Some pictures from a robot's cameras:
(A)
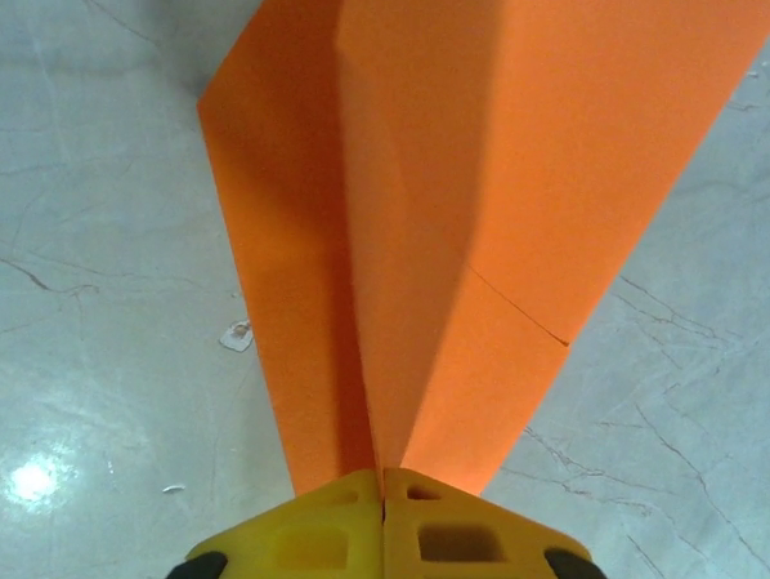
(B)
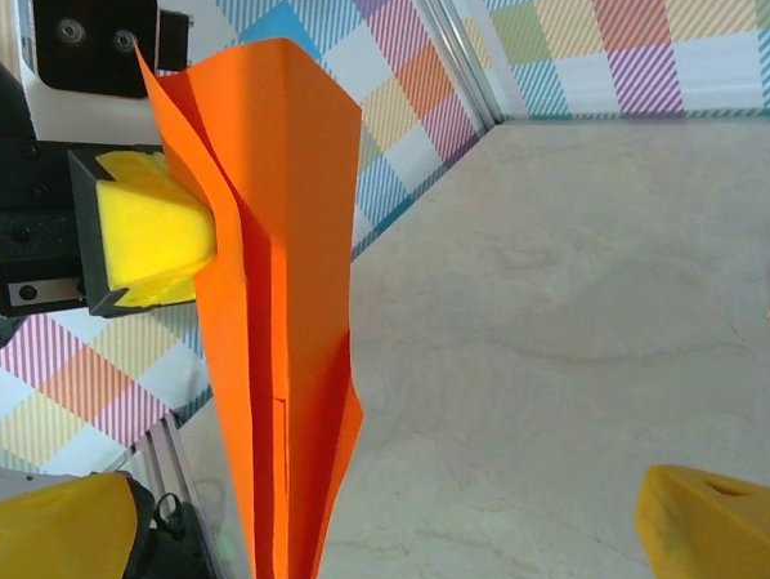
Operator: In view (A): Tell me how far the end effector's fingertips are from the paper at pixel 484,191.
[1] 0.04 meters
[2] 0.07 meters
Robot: 2
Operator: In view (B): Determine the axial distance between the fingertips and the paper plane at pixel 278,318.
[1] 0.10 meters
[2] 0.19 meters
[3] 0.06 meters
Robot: 3
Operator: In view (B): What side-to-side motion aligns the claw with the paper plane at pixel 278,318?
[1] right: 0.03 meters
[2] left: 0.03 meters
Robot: 2
